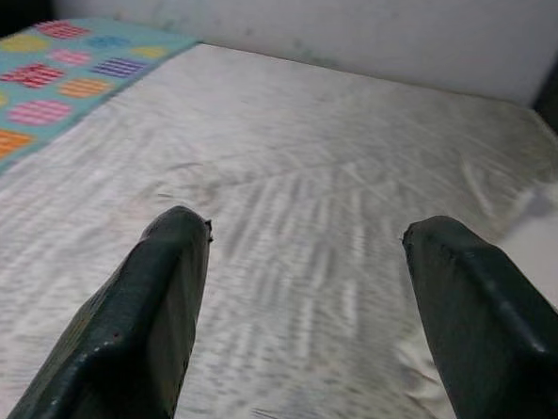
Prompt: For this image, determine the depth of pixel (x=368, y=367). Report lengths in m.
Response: 0.483

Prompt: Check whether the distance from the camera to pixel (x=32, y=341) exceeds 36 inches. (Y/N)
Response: N

